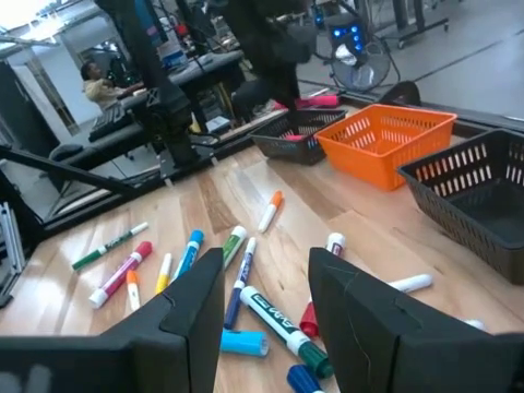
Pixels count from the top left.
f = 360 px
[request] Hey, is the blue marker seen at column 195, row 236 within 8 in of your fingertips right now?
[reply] no
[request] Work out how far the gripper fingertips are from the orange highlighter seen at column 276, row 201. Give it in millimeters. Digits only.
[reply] 389
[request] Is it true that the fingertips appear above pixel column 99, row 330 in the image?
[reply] yes
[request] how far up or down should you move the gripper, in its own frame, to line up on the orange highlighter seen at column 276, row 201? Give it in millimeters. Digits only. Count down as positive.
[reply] 123
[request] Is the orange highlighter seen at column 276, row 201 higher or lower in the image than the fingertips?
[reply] higher
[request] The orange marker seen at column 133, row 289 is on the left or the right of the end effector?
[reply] left
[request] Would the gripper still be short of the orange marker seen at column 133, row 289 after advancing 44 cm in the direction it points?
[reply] no
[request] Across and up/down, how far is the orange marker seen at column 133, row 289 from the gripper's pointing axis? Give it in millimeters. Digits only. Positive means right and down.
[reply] (-133, 203)
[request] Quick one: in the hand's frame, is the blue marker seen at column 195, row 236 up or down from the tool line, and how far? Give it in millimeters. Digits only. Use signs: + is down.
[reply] 162
